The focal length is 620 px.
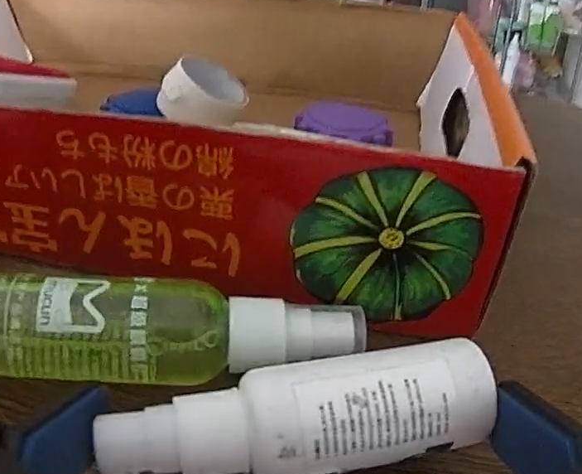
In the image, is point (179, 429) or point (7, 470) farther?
point (179, 429)

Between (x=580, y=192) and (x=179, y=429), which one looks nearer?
(x=179, y=429)

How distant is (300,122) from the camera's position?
324 millimetres

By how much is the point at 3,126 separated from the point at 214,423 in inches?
4.96

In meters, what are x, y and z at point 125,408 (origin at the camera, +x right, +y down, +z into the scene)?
(-0.049, 0.050, 0.173)

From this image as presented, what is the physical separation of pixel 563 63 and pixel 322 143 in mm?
1839

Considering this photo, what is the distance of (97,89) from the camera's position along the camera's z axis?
390 millimetres

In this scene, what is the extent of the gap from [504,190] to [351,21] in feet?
0.767

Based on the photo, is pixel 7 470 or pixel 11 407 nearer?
pixel 7 470

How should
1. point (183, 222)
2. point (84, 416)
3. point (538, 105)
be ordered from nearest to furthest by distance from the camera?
point (84, 416) < point (183, 222) < point (538, 105)

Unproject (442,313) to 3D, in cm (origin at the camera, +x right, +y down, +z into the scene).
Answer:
(5.1, 2.6, 20.2)

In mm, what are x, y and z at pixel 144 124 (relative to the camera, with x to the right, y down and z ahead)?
(-44, -33, 179)

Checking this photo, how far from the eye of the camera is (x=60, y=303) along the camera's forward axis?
0.164 meters

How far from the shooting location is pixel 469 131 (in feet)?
0.821

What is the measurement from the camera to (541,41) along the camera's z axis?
65.48 inches

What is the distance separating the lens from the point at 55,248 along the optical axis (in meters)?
0.214

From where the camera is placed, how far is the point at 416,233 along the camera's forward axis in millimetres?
185

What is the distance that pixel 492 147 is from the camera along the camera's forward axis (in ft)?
0.683

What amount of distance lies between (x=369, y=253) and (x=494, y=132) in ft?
0.224

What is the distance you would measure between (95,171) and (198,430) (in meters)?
0.102

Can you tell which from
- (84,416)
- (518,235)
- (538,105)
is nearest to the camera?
(84,416)

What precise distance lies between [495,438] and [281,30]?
0.313 m

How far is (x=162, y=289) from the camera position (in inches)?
6.82
